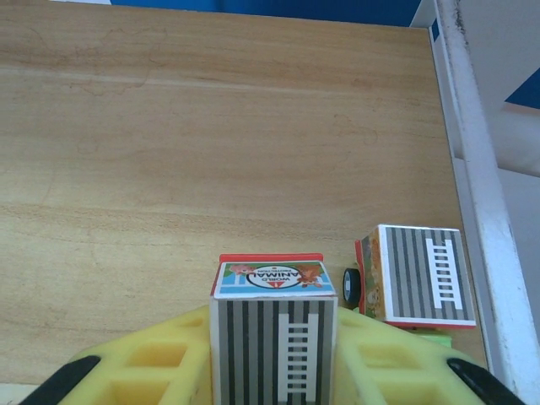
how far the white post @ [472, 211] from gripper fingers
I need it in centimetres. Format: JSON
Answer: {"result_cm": 8.7}
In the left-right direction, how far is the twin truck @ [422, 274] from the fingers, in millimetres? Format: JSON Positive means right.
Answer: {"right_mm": 43}
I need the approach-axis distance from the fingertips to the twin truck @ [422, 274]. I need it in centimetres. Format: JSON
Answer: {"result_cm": 0.8}
